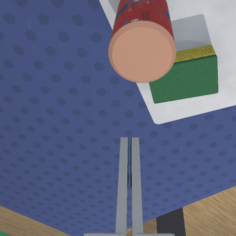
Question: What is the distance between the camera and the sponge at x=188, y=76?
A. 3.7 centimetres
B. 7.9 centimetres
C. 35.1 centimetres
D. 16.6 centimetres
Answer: C.

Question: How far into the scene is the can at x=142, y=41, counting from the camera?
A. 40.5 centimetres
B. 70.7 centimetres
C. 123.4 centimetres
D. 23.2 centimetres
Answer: D.

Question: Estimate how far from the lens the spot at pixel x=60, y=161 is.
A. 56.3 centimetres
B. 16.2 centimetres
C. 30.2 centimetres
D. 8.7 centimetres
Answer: A.

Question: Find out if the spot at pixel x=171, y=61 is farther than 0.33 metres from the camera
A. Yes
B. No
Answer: B.

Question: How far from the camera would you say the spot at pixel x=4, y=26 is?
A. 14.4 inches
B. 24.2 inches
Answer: A.

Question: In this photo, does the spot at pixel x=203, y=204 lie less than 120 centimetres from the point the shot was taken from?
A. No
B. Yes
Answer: A.

